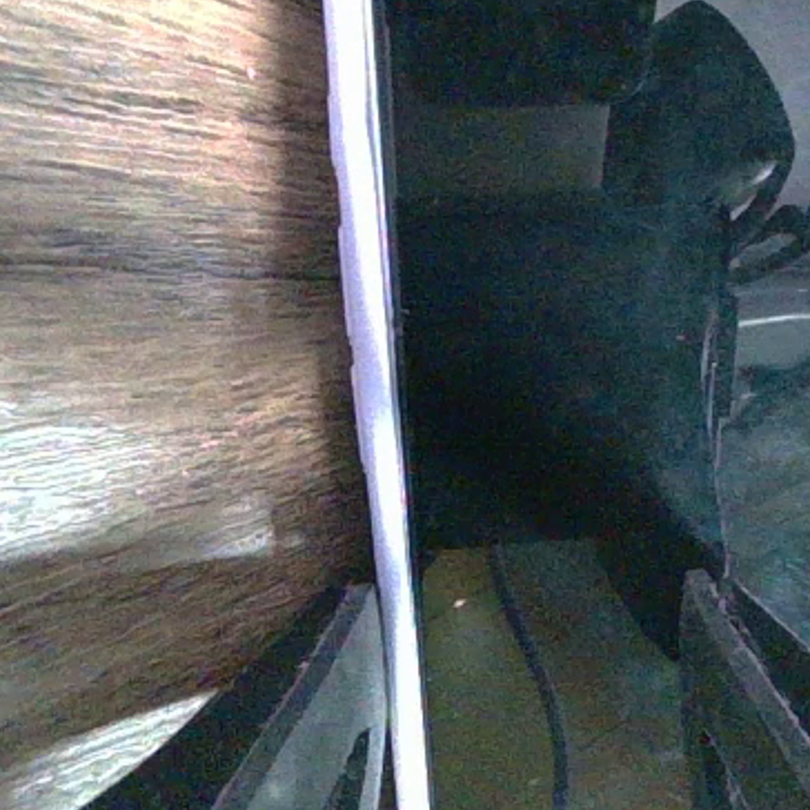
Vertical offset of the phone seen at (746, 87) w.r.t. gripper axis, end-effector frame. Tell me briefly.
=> Target offset 5.5 cm up.
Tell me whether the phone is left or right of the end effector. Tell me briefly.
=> Right, I think.
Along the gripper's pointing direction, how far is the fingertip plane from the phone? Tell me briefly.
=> 2.1 cm ahead.
